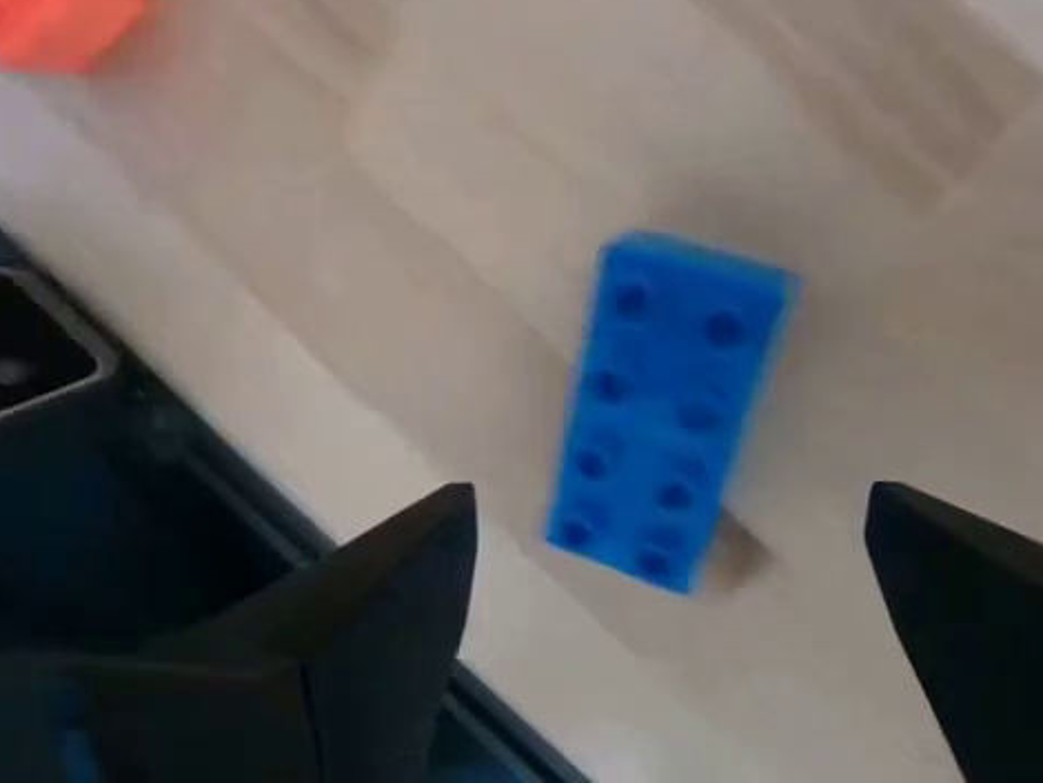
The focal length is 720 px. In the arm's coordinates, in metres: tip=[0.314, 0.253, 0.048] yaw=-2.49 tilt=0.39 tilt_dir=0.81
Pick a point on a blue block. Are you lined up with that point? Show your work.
Blue block: at (664, 411)
Spot straight below the gripper: (705, 450)
Error right in the image ≈ -0.008 m
Error up in the image ≈ 0.006 m
Image right, in the arm's axes = (cos(yaw), sin(yaw)) = (cos(-2.49), sin(-2.49)) = (-0.795, -0.606)
Image up, in the arm's axes = (-sin(yaw), cos(yaw)) = (0.606, -0.795)
Move = error right · image right + error up · image up = -0.008 · (-0.795, -0.606) + 0.006 · (0.606, -0.795) = (0.010, 0.000) m
Goal = tip + move = (0.314, 0.253) + (0.010, 0.000) = (0.324, 0.253) m
Length of the move = √(0.010² + 0.000²) = 0.010 m
Lined up (within 0.02 m)? 0.010 < 0.02, so yes
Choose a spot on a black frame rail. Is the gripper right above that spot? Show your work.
Black frame rail: at (187, 442)
Spot straight below the gripper: (705, 450)
Error right in the image ≈ -0.154 m
Error up in the image ≈ -0.037 m
Image right, in the arm's axes = (cos(yaw), sin(yaw)) = (cos(-2.49), sin(-2.49)) = (-0.795, -0.606)
Image up, in the arm's axes = (-sin(yaw), cos(yaw)) = (0.606, -0.795)
Move = error right · image right + error up · image up = -0.154 · (-0.795, -0.606) + (-0.037) · (0.606, -0.795) = (0.100, 0.123) m
Goal = tip + move = (0.314, 0.253) + (0.100, 0.123) = (0.414, 0.376) m
Length of the move = √(0.100² + 0.123²) = 0.159 m
Lined up (within 0.02 m)? 0.159 ≥ 0.02, so no
